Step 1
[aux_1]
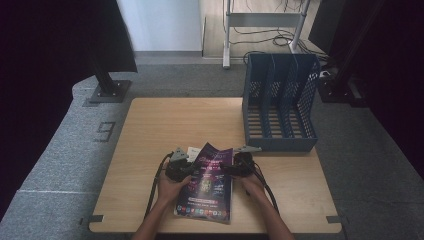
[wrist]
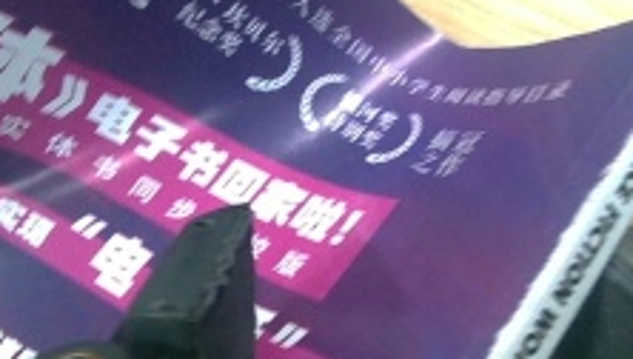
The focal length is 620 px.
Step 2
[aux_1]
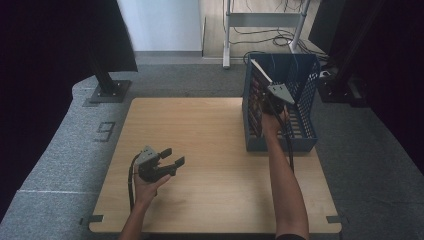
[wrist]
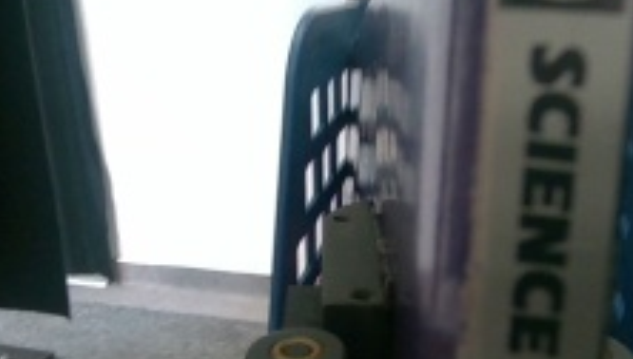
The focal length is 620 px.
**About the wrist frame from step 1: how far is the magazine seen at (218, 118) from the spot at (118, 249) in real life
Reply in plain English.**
Looks like 3.1 centimetres.

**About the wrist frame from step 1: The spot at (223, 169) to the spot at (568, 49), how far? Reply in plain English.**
The distance is about 6.1 centimetres.

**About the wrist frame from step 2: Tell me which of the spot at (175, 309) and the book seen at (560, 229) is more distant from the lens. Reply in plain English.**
Farther: the spot at (175, 309)

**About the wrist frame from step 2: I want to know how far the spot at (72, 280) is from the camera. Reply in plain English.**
The camera is 194.0 centimetres from the spot at (72, 280).

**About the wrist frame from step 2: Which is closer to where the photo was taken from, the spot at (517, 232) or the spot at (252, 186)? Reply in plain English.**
The spot at (517, 232) is closer to the camera.

